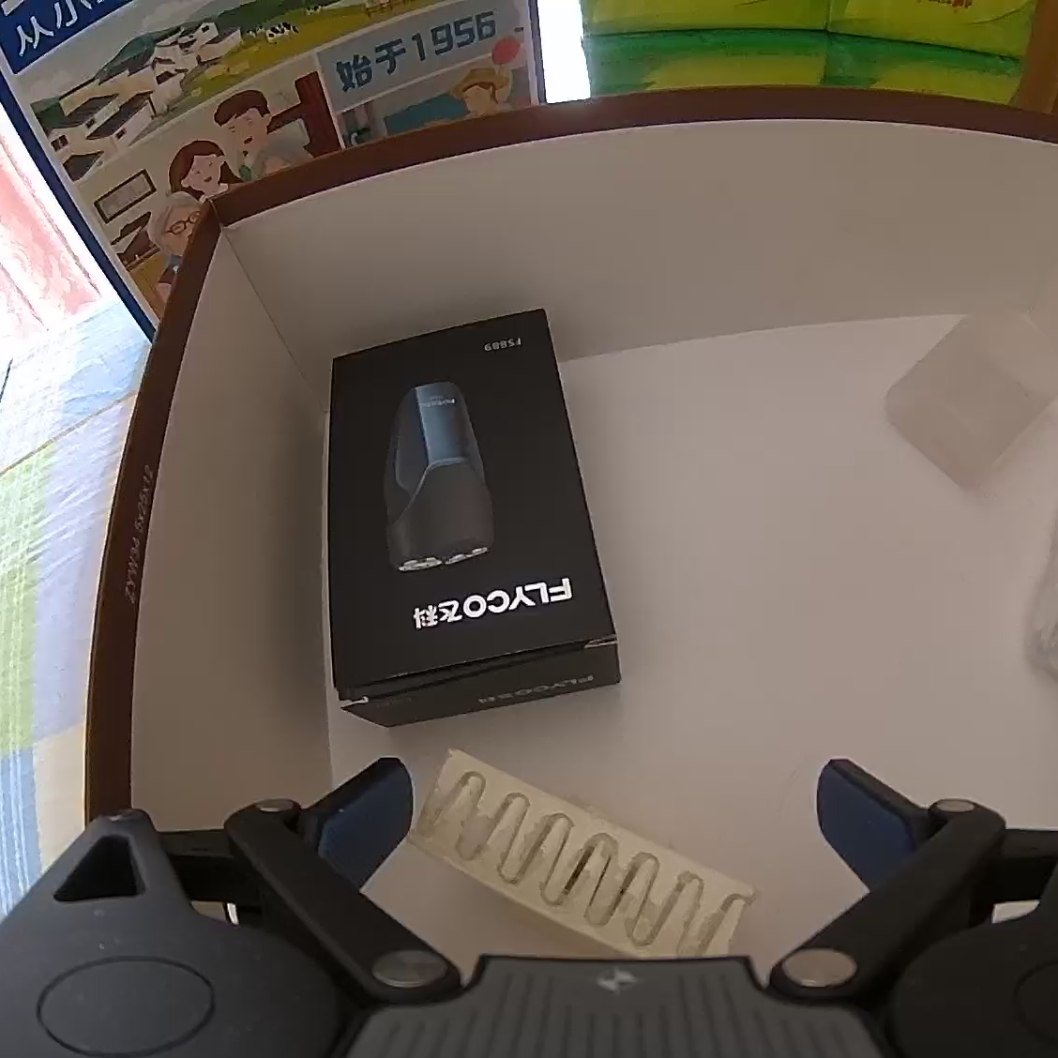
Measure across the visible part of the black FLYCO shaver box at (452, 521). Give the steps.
Actual span: about 7.7 cm
Endpoints: (327, 546), (584, 495)
Span in pixels = sqrt((584 - 327)^2 + (546 - 495)^2) = 262 px
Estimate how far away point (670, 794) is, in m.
0.206
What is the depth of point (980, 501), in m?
0.242
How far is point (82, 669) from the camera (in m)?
0.228
